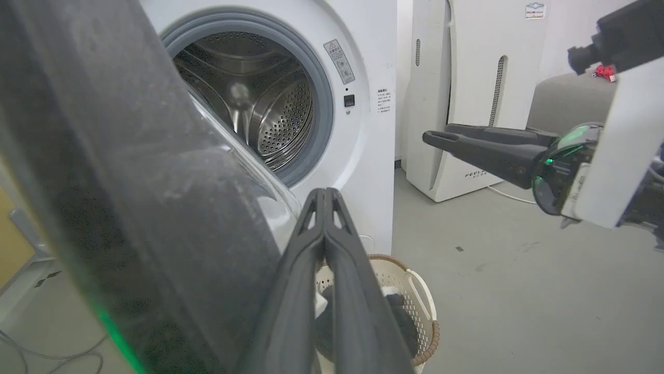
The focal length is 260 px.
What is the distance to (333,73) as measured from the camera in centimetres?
47.0

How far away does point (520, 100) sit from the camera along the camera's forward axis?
83.5cm

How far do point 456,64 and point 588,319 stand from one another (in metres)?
0.700

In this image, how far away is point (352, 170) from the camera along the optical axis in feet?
1.827

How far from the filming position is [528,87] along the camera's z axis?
823 millimetres

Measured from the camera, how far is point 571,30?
1.097m

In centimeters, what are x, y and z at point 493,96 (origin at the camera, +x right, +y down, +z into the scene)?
(51.9, -26.6, 78.8)

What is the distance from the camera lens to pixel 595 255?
2.195ft

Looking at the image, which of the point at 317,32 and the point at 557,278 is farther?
the point at 557,278

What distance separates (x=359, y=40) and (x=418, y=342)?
54.4 cm

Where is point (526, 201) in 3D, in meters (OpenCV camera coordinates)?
(0.723, 0.075, 0.907)

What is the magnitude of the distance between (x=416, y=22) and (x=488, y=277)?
0.790m

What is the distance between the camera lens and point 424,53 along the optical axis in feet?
2.630

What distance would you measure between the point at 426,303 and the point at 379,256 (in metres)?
0.153

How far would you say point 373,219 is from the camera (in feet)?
2.122

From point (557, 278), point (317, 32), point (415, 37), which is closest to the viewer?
point (317, 32)

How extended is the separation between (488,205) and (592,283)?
366 mm

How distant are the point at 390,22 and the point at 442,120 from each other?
1.540 ft

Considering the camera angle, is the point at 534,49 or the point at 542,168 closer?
the point at 542,168

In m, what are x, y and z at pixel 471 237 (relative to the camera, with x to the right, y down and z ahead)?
(0.451, 0.179, 0.795)

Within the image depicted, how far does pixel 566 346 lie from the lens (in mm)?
490

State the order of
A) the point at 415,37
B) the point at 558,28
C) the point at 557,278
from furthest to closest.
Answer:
the point at 558,28 > the point at 415,37 > the point at 557,278

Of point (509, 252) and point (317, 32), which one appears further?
point (509, 252)
